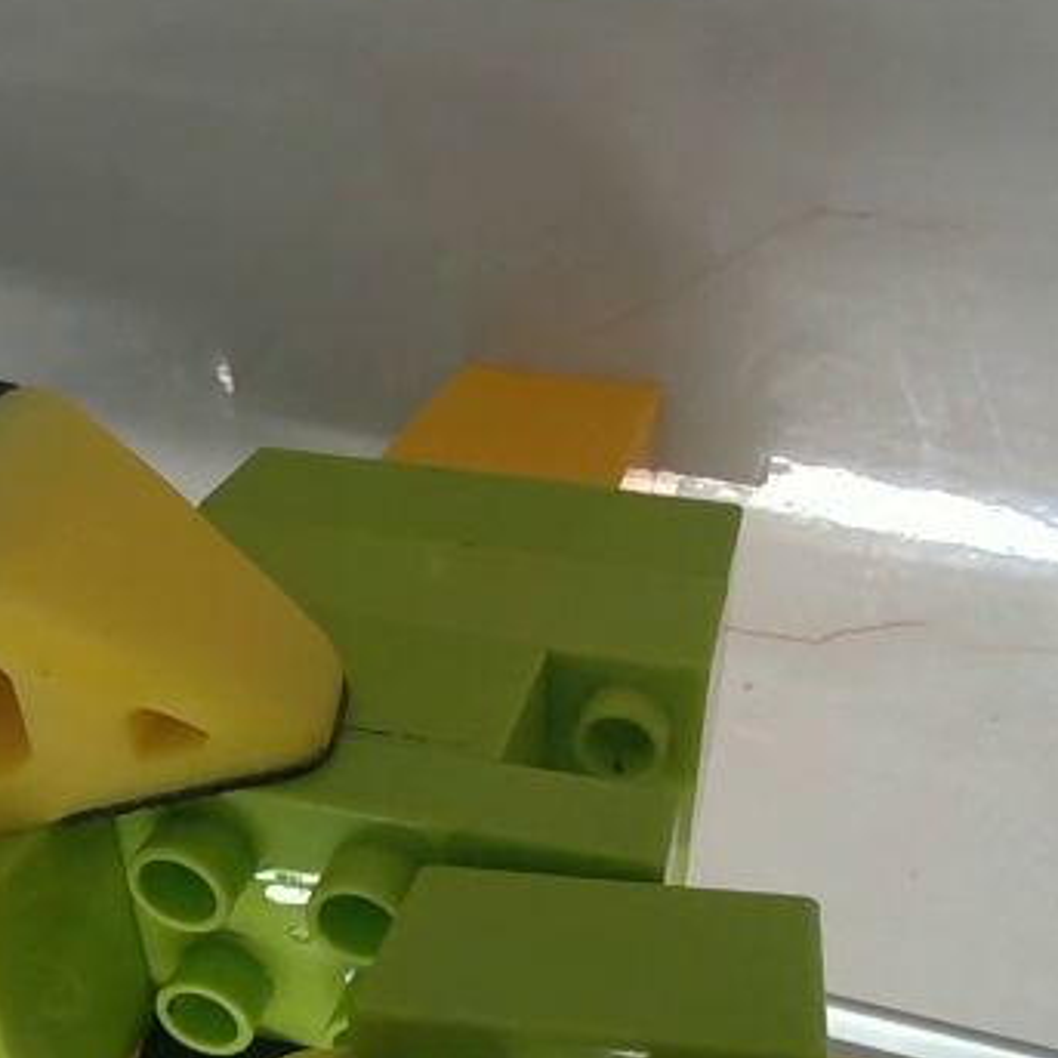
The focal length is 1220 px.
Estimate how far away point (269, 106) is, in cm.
17.2
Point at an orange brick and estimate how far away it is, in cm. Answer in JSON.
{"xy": [532, 424], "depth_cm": 17.2}
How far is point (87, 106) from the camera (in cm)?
17.7
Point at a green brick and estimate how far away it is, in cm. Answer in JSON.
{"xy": [581, 1037], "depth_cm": 8.0}
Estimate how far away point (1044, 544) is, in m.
0.18
